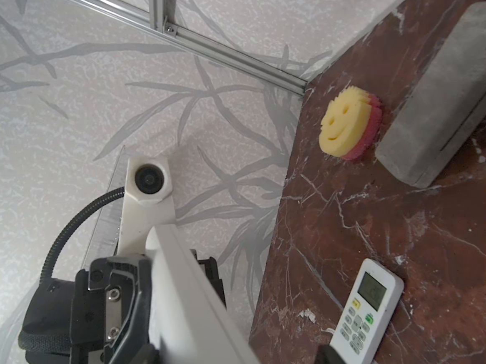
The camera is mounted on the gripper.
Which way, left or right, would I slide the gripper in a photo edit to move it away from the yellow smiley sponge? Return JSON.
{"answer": "left"}

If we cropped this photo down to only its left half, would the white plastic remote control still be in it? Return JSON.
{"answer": "no"}

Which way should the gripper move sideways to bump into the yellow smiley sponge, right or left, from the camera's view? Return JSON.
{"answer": "right"}

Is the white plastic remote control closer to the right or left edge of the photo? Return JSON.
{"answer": "right"}

